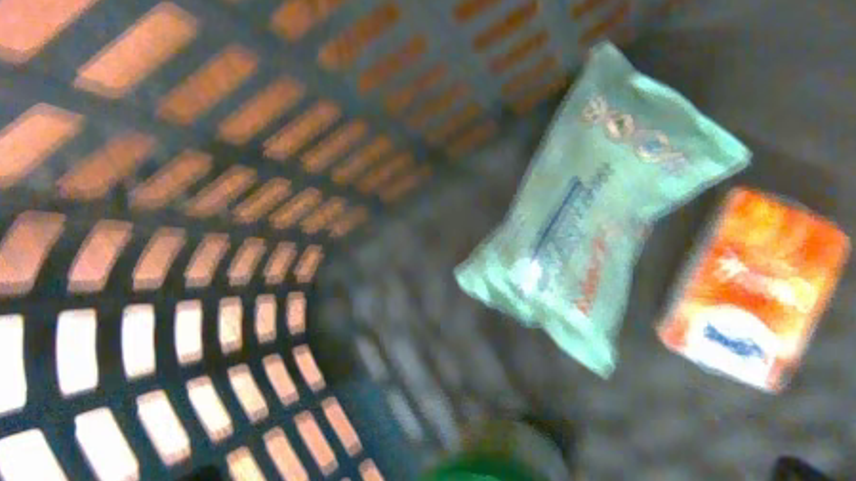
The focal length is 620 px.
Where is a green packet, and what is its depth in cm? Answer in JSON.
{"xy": [635, 151], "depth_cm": 24.6}
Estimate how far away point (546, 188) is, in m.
0.244
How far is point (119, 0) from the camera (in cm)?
11.9
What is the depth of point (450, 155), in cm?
28.1
